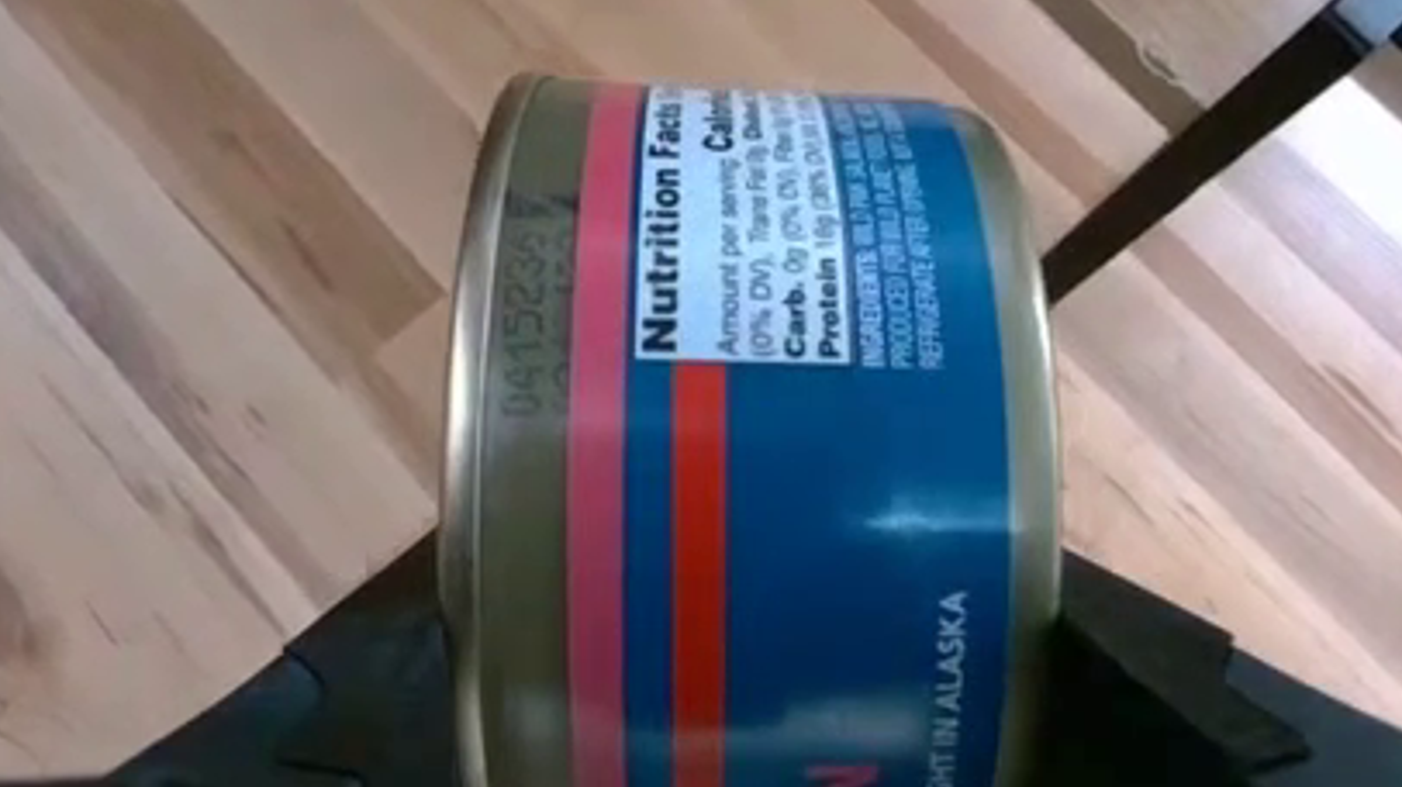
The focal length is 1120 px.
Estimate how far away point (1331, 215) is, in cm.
38.2
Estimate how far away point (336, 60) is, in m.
0.36
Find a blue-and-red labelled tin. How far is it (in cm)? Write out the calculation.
Location: (754, 488)
Endpoints: (443, 497), (1054, 497)
Size in pixels = 1054 - 443 = 611 px
Actual size ≈ 4.5 cm
Depth = focal length × actual size / size in pixels = 1120 × 4.5 / 611 = 8.2 cm
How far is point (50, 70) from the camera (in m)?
0.35
